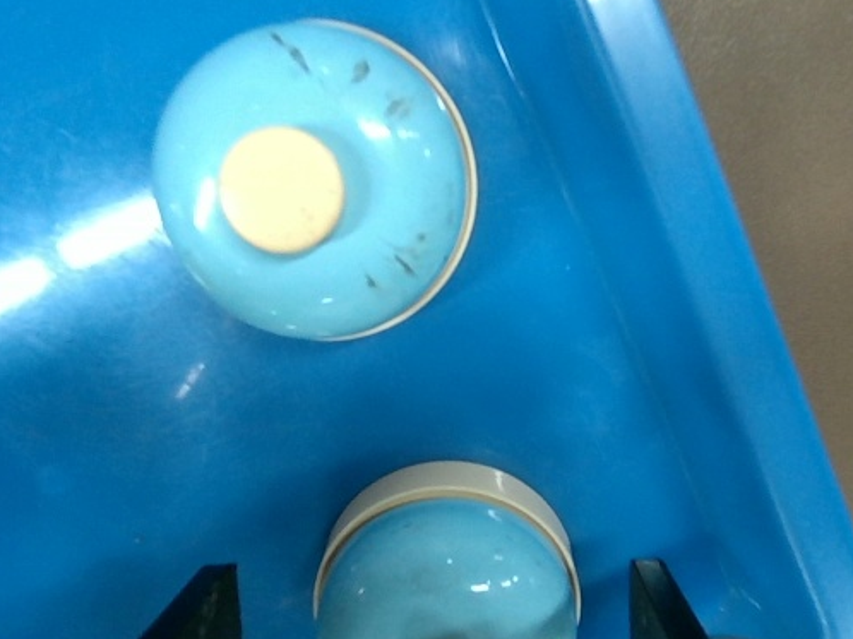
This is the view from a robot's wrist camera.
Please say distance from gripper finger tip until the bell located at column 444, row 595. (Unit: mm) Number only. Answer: 32
